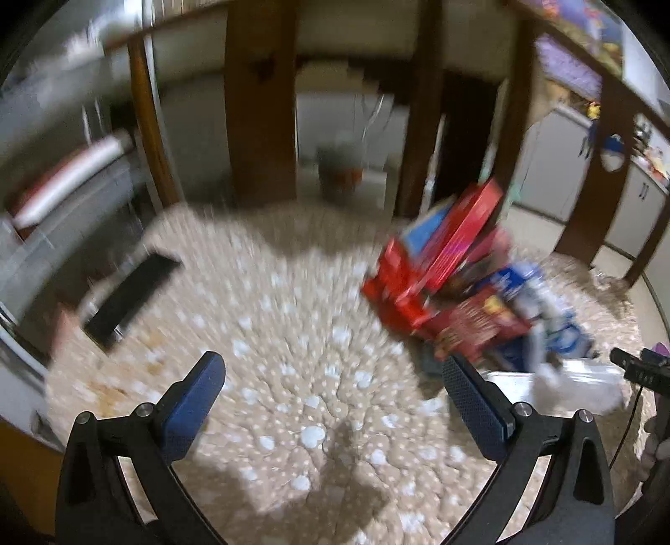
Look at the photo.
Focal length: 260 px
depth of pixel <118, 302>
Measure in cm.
22.9 cm

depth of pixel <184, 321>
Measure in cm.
22.6 cm

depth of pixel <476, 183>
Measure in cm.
24.1 cm

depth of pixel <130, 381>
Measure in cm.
16.9 cm

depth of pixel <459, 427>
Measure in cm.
15.1 cm

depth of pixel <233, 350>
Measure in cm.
20.6 cm

